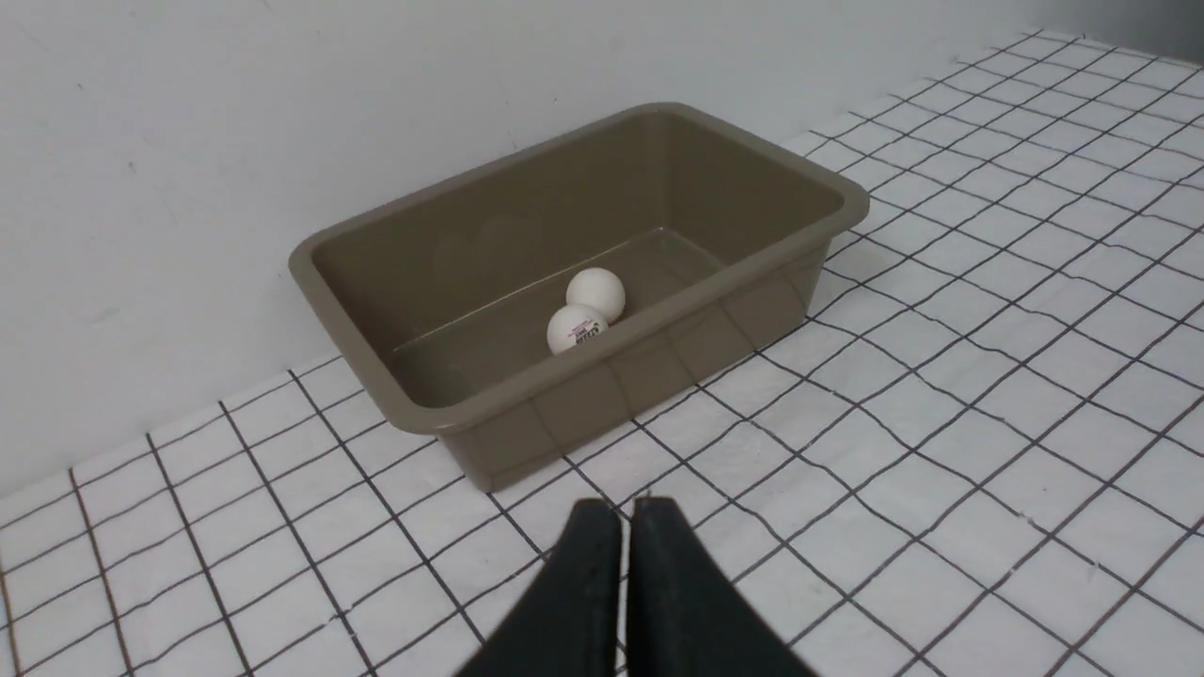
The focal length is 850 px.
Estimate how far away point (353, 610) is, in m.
0.443
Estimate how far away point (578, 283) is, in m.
0.589
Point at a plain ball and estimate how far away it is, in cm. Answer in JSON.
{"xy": [595, 285], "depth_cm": 58.2}
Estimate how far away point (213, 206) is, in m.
0.529
